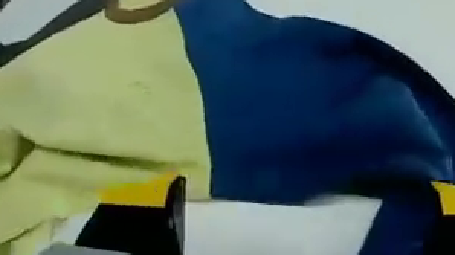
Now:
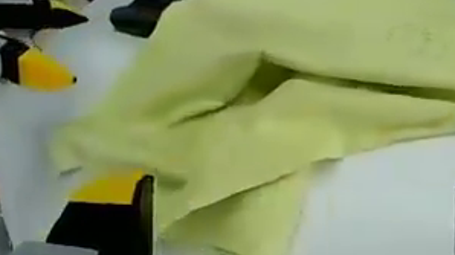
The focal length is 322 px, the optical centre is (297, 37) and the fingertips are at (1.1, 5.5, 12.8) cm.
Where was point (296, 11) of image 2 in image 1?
[66, 75]
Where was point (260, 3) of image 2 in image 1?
[45, 69]
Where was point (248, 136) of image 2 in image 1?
[9, 198]
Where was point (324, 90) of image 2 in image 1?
[50, 160]
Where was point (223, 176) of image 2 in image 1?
out of view
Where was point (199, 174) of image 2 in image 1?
out of view
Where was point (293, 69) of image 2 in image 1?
[37, 140]
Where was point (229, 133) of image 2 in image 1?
[3, 194]
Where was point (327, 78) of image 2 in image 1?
[54, 149]
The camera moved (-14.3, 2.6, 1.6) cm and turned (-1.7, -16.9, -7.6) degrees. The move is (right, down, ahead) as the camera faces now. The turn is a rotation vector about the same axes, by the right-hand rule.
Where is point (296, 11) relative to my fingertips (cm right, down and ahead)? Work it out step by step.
In image 1: (66, 75)
Lens distortion: too large to triangulate
Estimated depth ≈ 29.2 cm
Right of the camera = (x - centre x) · depth / focal length = (296 - 297) · 29.2 / 322 = -0.1 cm
Down from the camera = (y - centre y) · depth / focal length = (11 - 37) · 29.2 / 322 = -2.4 cm
From the fingertips = (right, down, depth) - fingertips = (-0.1, -2.4, 29.2) - (1.1, 5.5, 12.8) = (-1.2, -7.9, 16.4) cm
Between the fingers? no
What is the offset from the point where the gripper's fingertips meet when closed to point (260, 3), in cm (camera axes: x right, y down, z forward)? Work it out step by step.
In image 1: (45, 69)
Lens distortion: too large to triangulate
Estimated depth ≈ 31.9 cm
Right of the camera = (x - centre x) · depth / focal length = (260 - 297) · 31.9 / 322 = -3.7 cm
Down from the camera = (y - centre y) · depth / focal length = (3 - 37) · 31.9 / 322 = -3.4 cm
From the fingertips = (right, down, depth) - fingertips = (-3.7, -3.4, 31.9) - (1.1, 5.5, 12.8) = (-4.8, -8.9, 19.1) cm
Between the fingers? no
